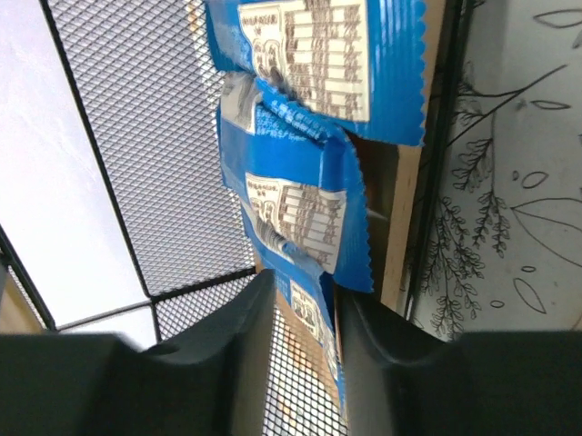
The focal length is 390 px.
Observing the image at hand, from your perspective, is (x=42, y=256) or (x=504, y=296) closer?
(x=504, y=296)

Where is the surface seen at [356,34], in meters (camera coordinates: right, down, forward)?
(0.012, -0.034, 0.073)

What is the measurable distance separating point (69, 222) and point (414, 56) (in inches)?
16.48

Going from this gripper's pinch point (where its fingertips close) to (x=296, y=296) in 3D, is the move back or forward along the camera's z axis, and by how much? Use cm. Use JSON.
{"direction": "forward", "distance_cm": 2.6}

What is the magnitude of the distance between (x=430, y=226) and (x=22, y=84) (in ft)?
1.349

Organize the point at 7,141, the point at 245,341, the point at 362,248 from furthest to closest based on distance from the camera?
1. the point at 7,141
2. the point at 362,248
3. the point at 245,341

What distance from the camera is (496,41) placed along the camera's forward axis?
8.2cm

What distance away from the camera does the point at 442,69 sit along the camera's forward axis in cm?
9.8

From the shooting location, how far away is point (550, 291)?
8.5 cm

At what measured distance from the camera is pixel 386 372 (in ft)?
0.156

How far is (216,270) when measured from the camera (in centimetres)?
29.2

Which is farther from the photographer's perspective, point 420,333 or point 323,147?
point 323,147

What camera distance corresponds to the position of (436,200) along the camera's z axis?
4.44 inches

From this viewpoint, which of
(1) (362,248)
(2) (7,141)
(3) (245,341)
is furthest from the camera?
(2) (7,141)

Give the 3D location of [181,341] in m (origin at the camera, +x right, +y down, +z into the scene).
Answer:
(-0.021, 0.024, 0.078)

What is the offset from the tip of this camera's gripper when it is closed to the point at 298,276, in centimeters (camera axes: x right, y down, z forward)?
(-0.3, 0.4, 1.1)

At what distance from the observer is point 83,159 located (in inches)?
15.90

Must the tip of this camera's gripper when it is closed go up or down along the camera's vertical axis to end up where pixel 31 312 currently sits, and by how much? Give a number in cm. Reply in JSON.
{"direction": "down", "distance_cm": 3.8}

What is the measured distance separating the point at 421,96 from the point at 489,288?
5.9 cm

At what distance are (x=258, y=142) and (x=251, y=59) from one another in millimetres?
24

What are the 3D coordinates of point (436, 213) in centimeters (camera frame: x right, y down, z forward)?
(4.4, -0.1, 11.5)

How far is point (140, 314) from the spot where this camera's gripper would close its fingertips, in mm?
177

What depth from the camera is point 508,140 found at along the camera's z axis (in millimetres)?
85

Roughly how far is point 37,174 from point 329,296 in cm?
37.1

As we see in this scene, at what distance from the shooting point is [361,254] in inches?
4.01

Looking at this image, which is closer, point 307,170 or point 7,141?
point 307,170
